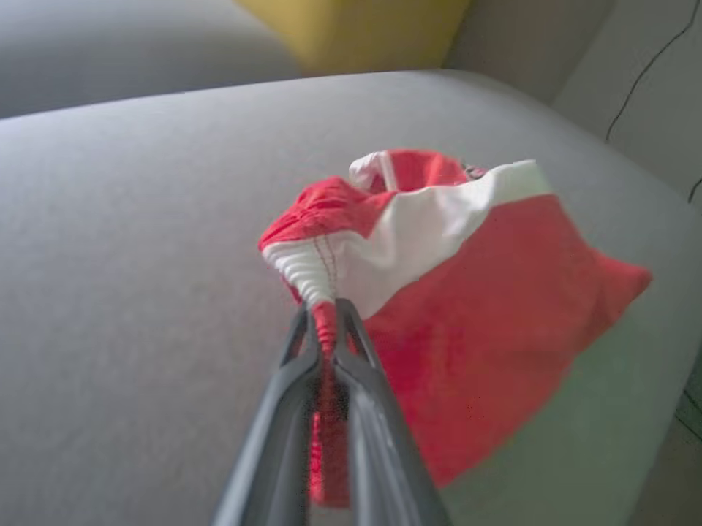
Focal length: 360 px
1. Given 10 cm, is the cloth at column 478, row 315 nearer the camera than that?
nope
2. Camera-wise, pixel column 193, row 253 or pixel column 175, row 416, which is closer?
pixel column 175, row 416
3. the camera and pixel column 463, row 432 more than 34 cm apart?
nope
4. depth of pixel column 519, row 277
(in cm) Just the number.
19.4
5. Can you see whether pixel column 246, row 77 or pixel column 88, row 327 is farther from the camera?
pixel column 246, row 77
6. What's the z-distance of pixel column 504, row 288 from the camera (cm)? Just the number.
18.9
